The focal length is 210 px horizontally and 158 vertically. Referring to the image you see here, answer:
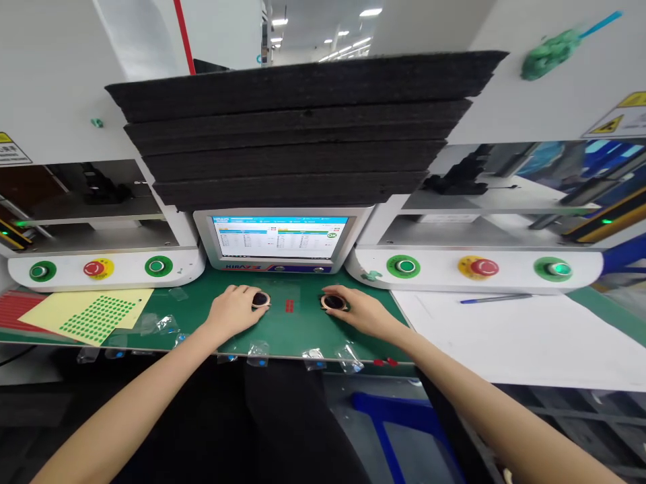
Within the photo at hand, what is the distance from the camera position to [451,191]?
54.2cm

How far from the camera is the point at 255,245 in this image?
0.391 m

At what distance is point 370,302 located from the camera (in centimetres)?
39.0

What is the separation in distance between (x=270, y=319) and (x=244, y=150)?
1.192 feet

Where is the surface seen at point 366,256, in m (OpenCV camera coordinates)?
(0.075, 0.038, 0.480)

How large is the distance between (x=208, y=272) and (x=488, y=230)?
602 millimetres

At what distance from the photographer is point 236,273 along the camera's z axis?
0.450 m

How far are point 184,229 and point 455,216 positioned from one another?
0.562 m

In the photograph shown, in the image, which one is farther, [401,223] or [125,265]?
[401,223]

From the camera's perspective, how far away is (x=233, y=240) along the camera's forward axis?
372mm

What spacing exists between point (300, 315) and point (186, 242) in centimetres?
28.8

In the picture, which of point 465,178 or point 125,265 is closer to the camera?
point 125,265

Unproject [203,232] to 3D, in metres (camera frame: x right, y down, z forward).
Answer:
(-0.206, -0.023, 0.338)

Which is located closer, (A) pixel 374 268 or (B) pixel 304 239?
(B) pixel 304 239

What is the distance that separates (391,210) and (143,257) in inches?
18.82

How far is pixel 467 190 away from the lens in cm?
54.4

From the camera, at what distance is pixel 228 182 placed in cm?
23.0

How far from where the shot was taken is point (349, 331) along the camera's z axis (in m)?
0.411

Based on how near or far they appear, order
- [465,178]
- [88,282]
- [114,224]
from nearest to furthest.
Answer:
[88,282] → [114,224] → [465,178]

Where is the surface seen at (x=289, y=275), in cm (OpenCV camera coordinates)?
(-7.4, 9.7, 47.9)

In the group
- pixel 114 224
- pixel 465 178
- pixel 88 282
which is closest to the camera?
pixel 88 282

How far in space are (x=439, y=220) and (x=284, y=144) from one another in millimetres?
449

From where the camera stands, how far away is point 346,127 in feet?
0.730
